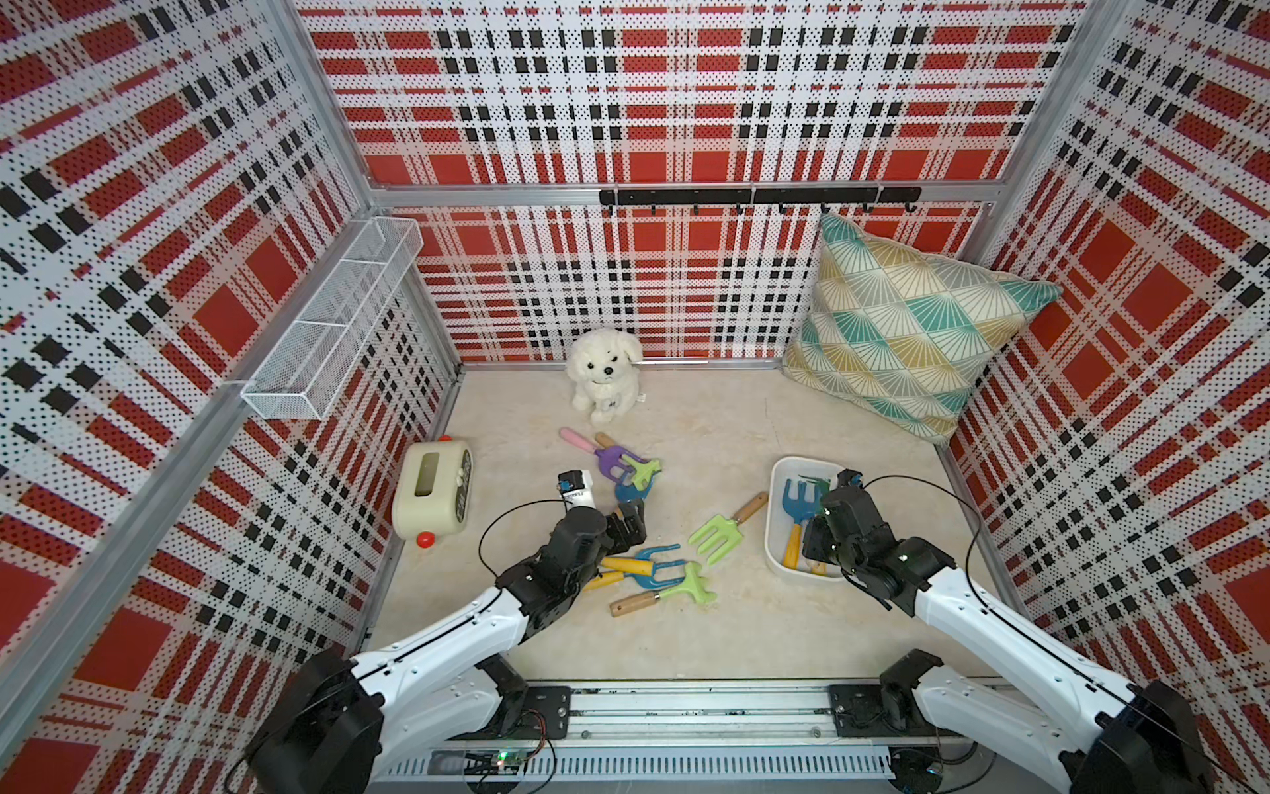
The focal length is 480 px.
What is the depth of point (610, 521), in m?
0.734
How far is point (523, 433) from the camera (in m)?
1.106
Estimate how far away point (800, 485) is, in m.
0.991
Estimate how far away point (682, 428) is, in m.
1.119
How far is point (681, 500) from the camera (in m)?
0.986
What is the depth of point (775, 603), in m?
0.859
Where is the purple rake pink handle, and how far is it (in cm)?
(613, 464), 102.8 cm
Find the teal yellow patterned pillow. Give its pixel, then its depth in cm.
(895, 335), 93.7 cm
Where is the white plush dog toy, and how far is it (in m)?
(602, 364), 0.990 m
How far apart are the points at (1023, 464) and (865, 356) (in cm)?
34.6
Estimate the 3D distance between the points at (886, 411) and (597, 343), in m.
0.644
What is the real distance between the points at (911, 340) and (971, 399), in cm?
26.1
